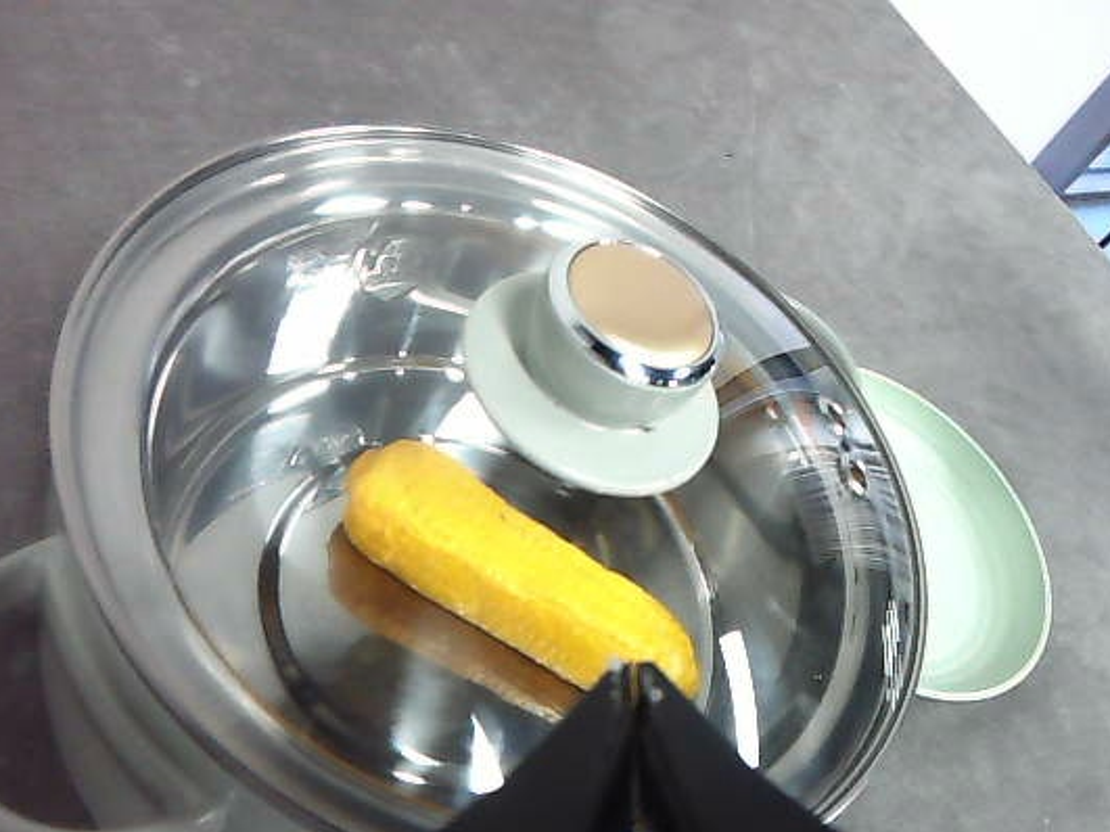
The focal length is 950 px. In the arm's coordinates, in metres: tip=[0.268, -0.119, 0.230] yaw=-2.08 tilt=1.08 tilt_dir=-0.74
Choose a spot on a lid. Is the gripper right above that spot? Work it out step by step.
Lid: pixel (492, 460)
Where the gripper would land: below the image
Error right in the image ≈ 0.004 m
Error up in the image ≈ 0.160 m
Image right, in the arm's axes = (cos(yaw), sin(yaw)) = (cos(-2.08), sin(-2.08)) = (-0.487, -0.873)
Image up, in the arm's axes = (-sin(yaw), cos(yaw)) = (0.873, -0.487)
Move = error right × image right + error up × image up = 0.004 × (-0.487, -0.873) + 0.160 × (0.873, -0.487) = (0.138, -0.081) m
Target = tip + move = (0.268, -0.119) + (0.138, -0.081) = (0.406, -0.200) m
Distance to move = √(0.138² + (-0.081)²) = 0.160 m
Lined up (within 0.02 m)? 0.160 ≥ 0.02, so no
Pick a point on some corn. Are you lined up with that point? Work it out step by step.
Corn: pixel (513, 567)
Where the gripper would land: below the image
Error right in the image ≈ 0.013 m
Error up in the image ≈ 0.112 m
Image right, in the arm's axes = (cos(yaw), sin(yaw)) = (cos(-2.08), sin(-2.08)) = (-0.487, -0.873)
Image up, in the arm's axes = (-sin(yaw), cos(yaw)) = (0.873, -0.487)
Move = error right × image right + error up × image up = 0.013 × (-0.487, -0.873) + 0.112 × (0.873, -0.487) = (0.091, -0.066) m
Target = tip + move = (0.268, -0.119) + (0.091, -0.066) = (0.359, -0.185) m
Distance to move = √(0.091² + (-0.066)²) = 0.112 m
Lined up (within 0.02 m)? 0.112 ≥ 0.02, so no
